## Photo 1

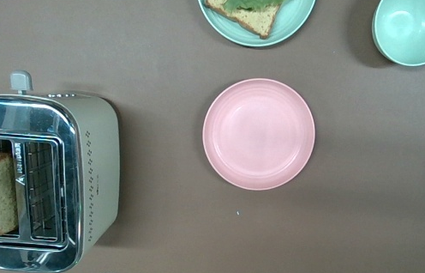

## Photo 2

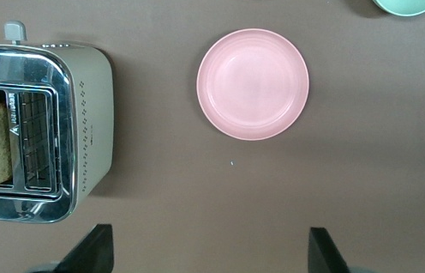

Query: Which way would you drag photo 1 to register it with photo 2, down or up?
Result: Up.
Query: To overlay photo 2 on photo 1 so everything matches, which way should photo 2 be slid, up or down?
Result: Down.
